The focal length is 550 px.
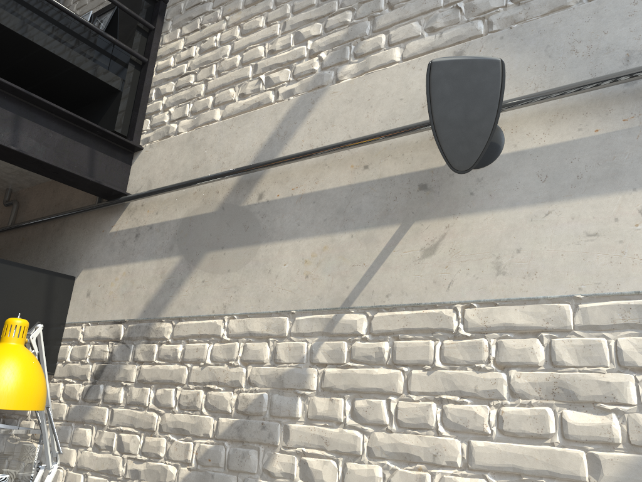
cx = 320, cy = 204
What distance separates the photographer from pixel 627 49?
137 centimetres

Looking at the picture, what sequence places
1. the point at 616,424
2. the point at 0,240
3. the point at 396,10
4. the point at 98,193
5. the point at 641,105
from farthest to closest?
the point at 0,240
the point at 98,193
the point at 396,10
the point at 641,105
the point at 616,424

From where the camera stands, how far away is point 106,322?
2241mm

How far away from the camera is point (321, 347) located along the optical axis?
1610 millimetres

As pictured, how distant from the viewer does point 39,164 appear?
2.12 m

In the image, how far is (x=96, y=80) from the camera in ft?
8.11

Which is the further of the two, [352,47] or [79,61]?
[79,61]

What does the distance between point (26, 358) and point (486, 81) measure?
4.00 feet

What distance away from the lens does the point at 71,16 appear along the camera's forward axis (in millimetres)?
2337

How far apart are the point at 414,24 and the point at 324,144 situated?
483mm

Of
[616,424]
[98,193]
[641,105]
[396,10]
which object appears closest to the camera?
[616,424]

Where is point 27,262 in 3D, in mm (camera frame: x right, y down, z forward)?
(-1457, 287, 2759)

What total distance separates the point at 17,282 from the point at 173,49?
48.4 inches

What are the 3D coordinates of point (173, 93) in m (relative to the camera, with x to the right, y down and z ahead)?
(-0.67, -0.50, 2.50)

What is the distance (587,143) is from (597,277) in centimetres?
33

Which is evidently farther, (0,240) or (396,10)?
(0,240)

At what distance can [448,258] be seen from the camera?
1.47 metres

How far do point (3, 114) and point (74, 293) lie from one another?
2.69 feet

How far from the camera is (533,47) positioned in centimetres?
152

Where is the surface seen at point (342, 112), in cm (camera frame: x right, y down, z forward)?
(7, -31, 186)

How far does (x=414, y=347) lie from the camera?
1443 mm

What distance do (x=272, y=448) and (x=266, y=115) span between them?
1.14 meters

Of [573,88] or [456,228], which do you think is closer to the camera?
[573,88]
